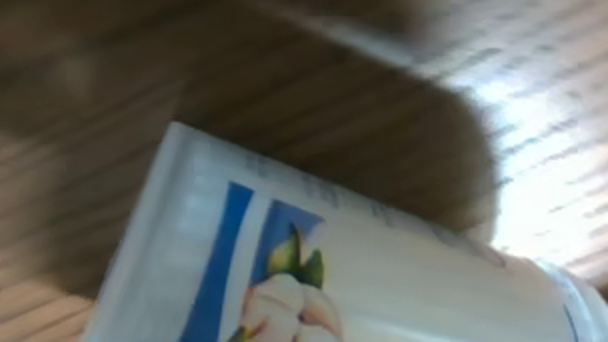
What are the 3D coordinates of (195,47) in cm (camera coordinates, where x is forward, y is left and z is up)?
(12.7, 2.1, 2.4)

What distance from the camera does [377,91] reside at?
134 millimetres

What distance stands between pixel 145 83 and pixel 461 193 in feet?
0.24

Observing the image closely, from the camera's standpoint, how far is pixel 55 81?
5.08 inches

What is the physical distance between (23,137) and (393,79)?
76 millimetres

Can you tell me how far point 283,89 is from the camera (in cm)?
13.2

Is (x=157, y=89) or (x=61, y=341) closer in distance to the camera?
(x=157, y=89)

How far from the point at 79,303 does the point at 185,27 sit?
0.238ft

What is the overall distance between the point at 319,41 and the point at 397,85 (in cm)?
1.9

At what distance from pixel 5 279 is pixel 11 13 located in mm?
62

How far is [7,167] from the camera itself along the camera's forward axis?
0.14 m

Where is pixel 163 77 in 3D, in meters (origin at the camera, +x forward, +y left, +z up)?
(0.130, 0.028, 0.018)

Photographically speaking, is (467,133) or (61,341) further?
(61,341)

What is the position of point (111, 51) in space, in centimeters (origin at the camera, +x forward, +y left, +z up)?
(12.7, 3.7, 2.3)

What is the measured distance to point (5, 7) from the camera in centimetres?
12.2

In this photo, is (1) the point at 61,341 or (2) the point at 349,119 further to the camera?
(1) the point at 61,341

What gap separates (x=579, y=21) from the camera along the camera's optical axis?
12.9cm

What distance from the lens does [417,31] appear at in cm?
12.8

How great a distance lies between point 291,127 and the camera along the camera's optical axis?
0.14 metres

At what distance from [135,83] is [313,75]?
35 mm

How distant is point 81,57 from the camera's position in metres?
0.13
